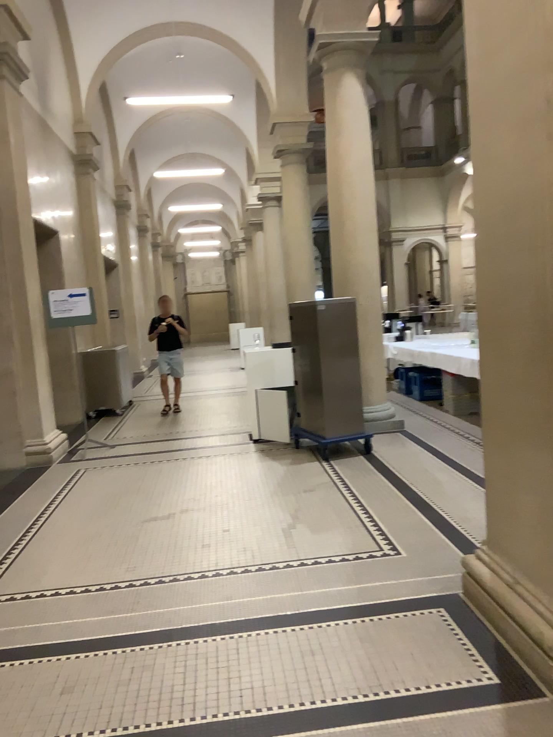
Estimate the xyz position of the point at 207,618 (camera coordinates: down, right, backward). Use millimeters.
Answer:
(1192, -331, -2898)

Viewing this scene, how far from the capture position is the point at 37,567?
12.1ft

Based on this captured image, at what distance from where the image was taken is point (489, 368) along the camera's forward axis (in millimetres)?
2652

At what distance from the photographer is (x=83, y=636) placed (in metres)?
2.83

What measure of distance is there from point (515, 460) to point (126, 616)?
1.96 metres

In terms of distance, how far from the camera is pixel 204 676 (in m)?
2.44

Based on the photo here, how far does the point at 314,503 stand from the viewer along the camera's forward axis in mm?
4465

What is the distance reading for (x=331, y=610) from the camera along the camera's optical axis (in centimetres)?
289

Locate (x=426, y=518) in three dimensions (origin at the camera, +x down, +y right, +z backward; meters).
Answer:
(0.99, 0.97, -3.99)

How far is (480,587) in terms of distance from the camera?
8.95 ft

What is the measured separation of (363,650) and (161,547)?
1.69 m

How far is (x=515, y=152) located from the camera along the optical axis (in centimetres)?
229

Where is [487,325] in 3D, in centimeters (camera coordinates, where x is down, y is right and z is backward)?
(-18, 91, -268)

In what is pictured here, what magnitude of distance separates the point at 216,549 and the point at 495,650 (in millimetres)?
1765

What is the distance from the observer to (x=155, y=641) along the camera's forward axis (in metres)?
2.73

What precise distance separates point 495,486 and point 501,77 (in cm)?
168

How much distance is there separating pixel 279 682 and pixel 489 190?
7.00ft
